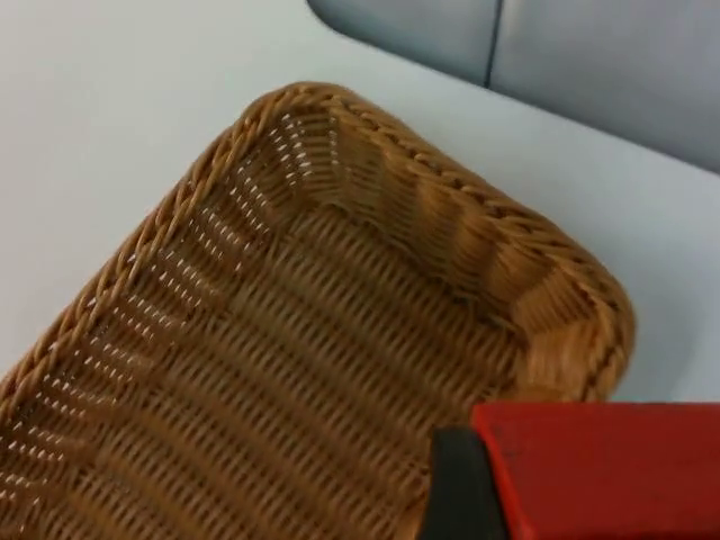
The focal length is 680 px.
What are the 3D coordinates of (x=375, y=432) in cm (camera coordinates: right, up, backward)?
(0.7, -6.7, -31.9)

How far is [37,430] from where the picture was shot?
30.2 cm

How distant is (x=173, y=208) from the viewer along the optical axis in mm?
302

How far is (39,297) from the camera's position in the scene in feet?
1.196

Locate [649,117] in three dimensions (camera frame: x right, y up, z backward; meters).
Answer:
(0.160, 0.095, -0.382)

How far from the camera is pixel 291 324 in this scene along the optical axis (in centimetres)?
33.6

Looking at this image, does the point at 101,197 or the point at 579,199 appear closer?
the point at 579,199

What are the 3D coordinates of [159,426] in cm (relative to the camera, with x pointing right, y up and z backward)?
(-9.5, -6.6, -32.9)

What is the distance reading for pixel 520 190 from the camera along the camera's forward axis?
35.6 centimetres

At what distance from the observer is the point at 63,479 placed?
0.323 meters

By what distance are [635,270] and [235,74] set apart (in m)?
0.240

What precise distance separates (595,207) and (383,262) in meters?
0.112

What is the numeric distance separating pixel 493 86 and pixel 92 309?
0.271 m

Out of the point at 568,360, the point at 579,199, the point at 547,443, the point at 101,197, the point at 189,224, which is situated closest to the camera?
the point at 547,443

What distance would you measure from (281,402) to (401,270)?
86 millimetres

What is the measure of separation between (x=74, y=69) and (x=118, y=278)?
17.4 centimetres

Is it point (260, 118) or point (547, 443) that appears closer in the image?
point (547, 443)

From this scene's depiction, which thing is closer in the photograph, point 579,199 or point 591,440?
point 591,440

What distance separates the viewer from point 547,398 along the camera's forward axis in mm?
280

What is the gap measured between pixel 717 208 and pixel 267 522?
0.872 feet

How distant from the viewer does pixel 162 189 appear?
0.375 metres

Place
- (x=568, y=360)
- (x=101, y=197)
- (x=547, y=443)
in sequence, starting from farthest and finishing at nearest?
1. (x=101, y=197)
2. (x=568, y=360)
3. (x=547, y=443)

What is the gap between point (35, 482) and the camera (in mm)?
314
